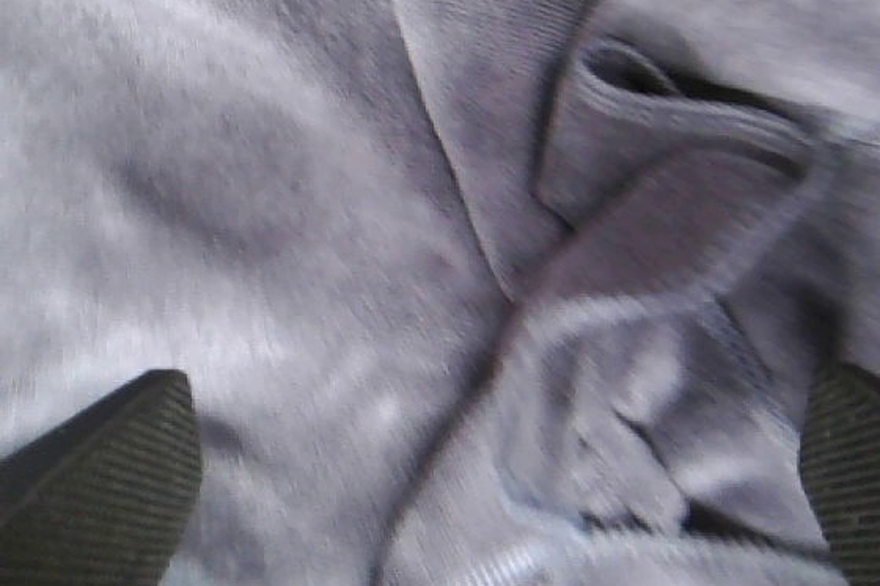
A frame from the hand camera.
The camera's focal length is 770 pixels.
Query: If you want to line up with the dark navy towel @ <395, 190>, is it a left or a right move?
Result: left
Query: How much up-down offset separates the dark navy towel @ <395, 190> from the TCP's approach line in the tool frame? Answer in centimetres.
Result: up by 1.1
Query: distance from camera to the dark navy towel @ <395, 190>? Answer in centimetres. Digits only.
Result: 19.1
